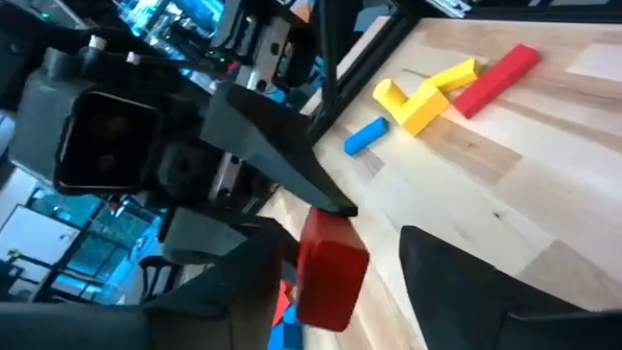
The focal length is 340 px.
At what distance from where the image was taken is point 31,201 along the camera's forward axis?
13.199 feet

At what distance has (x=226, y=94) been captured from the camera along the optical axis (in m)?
0.152

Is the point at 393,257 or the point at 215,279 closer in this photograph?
the point at 215,279

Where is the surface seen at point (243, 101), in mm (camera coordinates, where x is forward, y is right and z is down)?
(157, -31, -34)

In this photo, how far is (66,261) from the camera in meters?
4.057

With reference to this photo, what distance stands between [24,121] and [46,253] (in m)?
4.961

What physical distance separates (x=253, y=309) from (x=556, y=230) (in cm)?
26.3

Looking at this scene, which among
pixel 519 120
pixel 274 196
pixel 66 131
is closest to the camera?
pixel 66 131

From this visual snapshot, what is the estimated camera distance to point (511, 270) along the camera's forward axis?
0.838 feet

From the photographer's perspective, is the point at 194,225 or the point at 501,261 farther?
the point at 501,261

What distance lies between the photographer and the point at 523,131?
315mm

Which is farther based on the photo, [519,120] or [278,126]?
[519,120]

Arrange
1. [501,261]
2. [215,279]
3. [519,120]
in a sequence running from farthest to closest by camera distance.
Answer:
[519,120] > [501,261] > [215,279]

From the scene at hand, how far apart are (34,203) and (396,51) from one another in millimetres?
4913

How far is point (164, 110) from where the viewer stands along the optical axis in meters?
0.173

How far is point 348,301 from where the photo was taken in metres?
0.093

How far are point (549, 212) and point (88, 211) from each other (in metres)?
5.055

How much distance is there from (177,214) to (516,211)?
26.2 cm

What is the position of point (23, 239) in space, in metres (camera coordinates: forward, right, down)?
(3.883, -3.345, 0.753)

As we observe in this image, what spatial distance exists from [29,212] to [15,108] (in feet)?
16.214

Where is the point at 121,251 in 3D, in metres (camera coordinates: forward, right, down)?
(4.365, -2.470, 0.994)

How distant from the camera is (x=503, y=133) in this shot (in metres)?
0.331

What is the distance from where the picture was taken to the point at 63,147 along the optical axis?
138 mm
